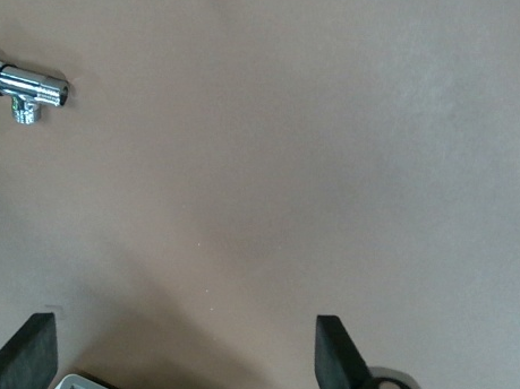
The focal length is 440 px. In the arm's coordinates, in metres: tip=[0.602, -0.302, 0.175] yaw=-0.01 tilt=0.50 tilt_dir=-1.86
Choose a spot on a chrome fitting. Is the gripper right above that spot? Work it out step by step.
Chrome fitting: at (24, 87)
Going straight down, the gripper lands at: (234, 125)
Error right in the picture ≈ -0.145 m
Error up in the picture ≈ 0.031 m
Picture right, in the arm's axes = (cos(yaw), sin(yaw)) = (cos(-0.01), sin(-0.01)) = (1.000, -0.010)
Picture up, in the arm's axes = (-sin(yaw), cos(yaw)) = (0.010, 1.000)
Move = error right × picture right + error up × picture up = -0.145 × (1.000, -0.010) + 0.031 × (0.010, 1.000) = (-0.145, 0.032) m
Goal = tip + move = (0.602, -0.302) + (-0.145, 0.032) = (0.457, -0.270) m
Distance to move = √((-0.145)² + 0.032²) = 0.148 m
Lined up (within 0.02 m)? 0.148 ≥ 0.02, so no
